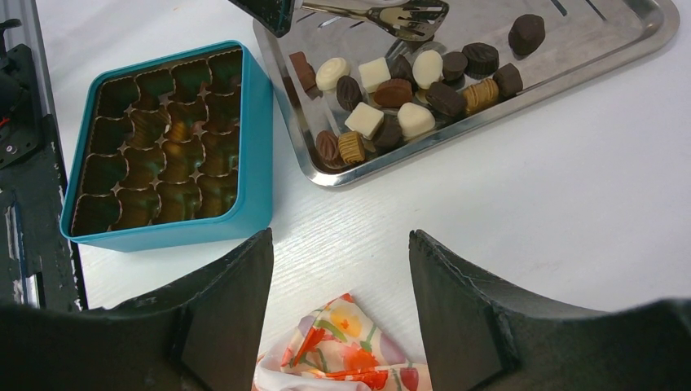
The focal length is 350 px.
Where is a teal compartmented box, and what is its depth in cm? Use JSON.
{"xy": [169, 187], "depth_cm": 32.3}
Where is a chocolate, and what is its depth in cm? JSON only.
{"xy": [526, 34], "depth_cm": 31.5}
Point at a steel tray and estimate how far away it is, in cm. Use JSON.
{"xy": [603, 32], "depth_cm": 31.4}
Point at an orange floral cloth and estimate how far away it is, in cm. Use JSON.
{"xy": [341, 349], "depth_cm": 27.0}
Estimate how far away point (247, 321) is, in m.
0.108
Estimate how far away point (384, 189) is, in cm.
31.7
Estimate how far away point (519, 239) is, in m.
0.278
